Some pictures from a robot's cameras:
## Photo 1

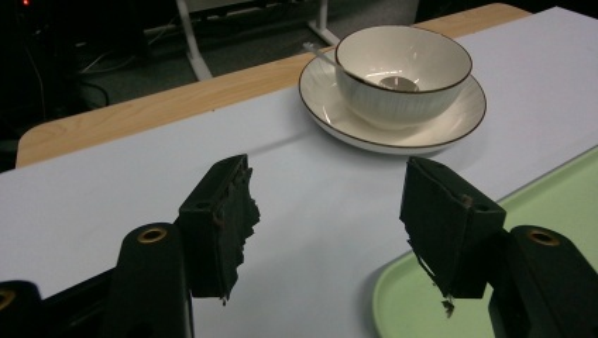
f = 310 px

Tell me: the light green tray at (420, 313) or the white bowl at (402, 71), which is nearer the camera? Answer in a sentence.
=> Comparing how far the light green tray at (420, 313) and the white bowl at (402, 71) are from the camera, the nearer is the light green tray.
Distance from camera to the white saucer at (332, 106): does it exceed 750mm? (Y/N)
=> N
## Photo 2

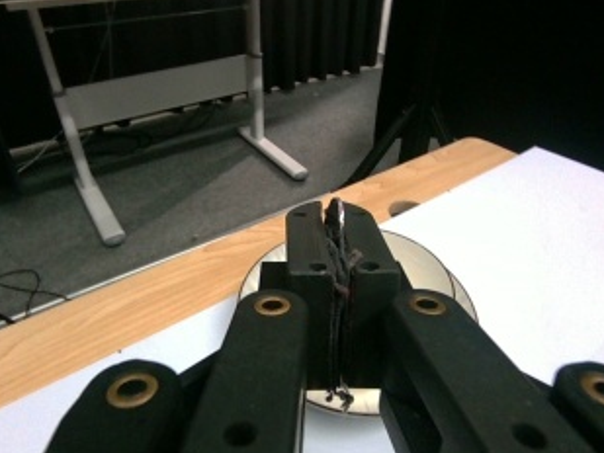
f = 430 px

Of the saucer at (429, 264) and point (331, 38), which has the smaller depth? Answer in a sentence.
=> Of the saucer at (429, 264) and point (331, 38), the one in front from the camera's view is the saucer at (429, 264).
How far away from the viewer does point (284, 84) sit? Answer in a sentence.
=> Looking through the camera, point (284, 84) is about 2428mm away.
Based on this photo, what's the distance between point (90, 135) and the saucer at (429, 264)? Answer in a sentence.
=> Point (90, 135) and the saucer at (429, 264) sit about 1989mm from each other.
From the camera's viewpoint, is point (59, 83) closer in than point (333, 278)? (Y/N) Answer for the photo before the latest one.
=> N
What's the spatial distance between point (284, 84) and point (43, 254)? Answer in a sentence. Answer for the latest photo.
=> Measured point to point, point (284, 84) and point (43, 254) are 1609mm apart.
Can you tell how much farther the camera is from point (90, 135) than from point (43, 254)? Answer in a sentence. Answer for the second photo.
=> Point (90, 135) sits deeper in the scene than point (43, 254), by 621mm.
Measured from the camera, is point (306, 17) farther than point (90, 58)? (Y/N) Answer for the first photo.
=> Y
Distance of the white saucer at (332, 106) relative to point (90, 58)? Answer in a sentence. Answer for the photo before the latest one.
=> A string stretched from point (90, 58) to the white saucer at (332, 106) would measure 1820mm.
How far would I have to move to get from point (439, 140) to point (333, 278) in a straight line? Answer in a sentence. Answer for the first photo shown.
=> The segment joining point (439, 140) and point (333, 278) has a length of 161mm.
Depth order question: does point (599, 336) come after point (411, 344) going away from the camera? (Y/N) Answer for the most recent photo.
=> Y
